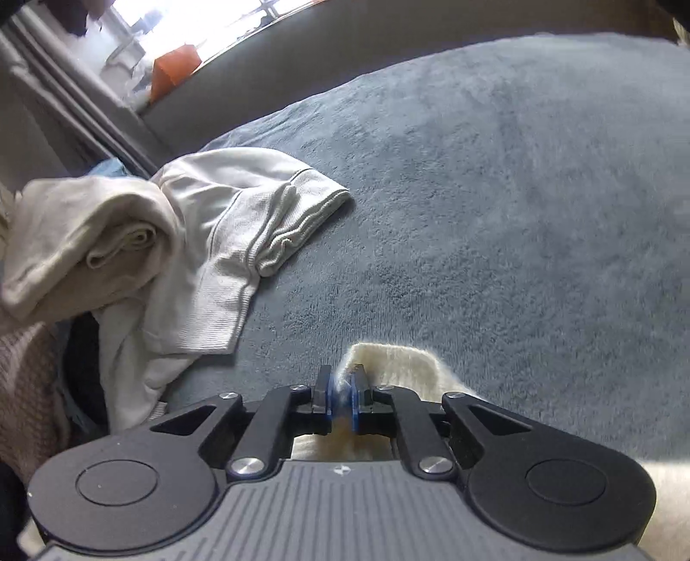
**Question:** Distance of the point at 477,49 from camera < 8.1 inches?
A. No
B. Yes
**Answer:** A.

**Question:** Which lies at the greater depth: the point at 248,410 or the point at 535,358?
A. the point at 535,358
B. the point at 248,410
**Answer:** A.

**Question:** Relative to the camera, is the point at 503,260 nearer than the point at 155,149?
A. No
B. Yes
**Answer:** B.

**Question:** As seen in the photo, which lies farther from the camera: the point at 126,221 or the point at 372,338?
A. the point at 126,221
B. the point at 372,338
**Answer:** A.

